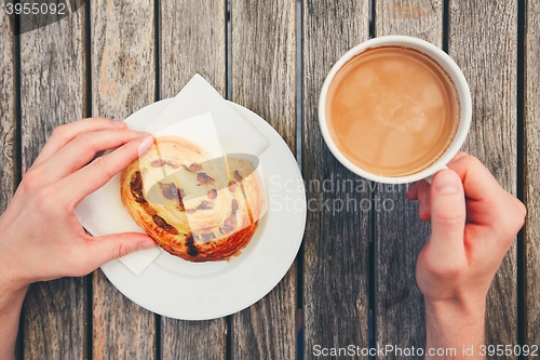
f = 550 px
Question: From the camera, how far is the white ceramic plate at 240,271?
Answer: Its depth is about 444 mm.

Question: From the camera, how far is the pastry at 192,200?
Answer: Its depth is about 415 mm.

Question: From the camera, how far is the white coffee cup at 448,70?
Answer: Its depth is about 362 mm.

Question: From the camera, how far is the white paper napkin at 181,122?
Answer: Its depth is about 431 mm.

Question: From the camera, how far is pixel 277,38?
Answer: Its depth is about 465 mm.

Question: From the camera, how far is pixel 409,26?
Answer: Its depth is about 465 mm.

